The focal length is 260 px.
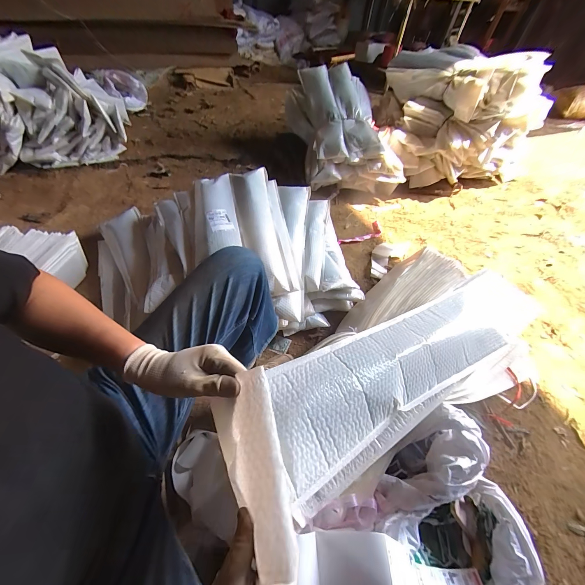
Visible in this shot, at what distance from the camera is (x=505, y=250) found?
118.9 centimetres

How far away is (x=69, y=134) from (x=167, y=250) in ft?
3.662

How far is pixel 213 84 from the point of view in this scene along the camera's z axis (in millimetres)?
2257

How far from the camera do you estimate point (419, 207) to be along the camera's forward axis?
54.80 inches

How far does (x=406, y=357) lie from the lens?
48.0 cm

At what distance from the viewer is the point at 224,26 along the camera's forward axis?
202.8 centimetres

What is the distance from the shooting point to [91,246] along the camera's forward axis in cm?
111.5

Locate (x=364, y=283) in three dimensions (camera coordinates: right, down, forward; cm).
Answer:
(30.3, -3.7, 110.3)

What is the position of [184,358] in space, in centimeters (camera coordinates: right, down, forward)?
(-12.7, 7.7, 30.9)

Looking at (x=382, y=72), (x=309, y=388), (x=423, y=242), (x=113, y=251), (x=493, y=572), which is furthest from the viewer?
(x=382, y=72)

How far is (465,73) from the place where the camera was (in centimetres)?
116.7

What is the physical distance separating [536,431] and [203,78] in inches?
119.74

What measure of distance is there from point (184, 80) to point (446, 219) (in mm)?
2329

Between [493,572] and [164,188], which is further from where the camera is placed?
[164,188]

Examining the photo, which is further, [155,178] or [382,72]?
[382,72]

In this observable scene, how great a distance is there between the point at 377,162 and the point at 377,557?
1428 millimetres

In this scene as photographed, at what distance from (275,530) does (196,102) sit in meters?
2.673

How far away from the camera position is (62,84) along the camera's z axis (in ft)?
4.224

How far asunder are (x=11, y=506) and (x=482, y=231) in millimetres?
1633

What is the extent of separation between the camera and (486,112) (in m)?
1.209

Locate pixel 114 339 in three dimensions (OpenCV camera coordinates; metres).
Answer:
(-0.220, 0.058, 0.326)

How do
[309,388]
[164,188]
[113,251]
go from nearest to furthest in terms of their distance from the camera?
1. [309,388]
2. [113,251]
3. [164,188]

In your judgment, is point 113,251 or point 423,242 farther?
point 423,242
